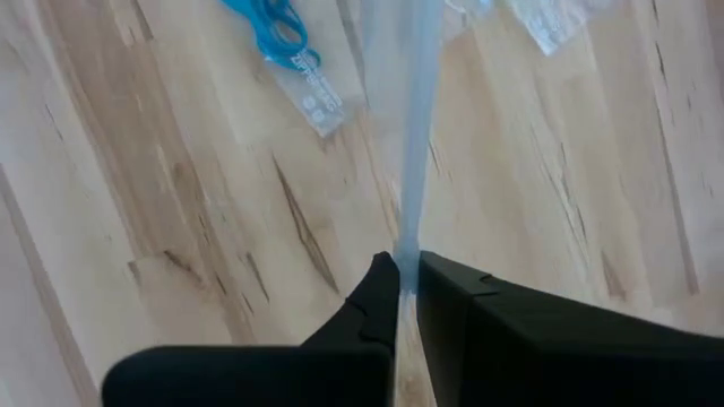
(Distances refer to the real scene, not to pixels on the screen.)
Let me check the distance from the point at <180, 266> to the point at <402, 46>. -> 8.1 inches
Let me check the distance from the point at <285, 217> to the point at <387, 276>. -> 6.6 inches
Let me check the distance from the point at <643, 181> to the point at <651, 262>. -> 2.6 inches
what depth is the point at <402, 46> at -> 9.7 inches
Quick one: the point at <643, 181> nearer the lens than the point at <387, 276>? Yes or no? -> No
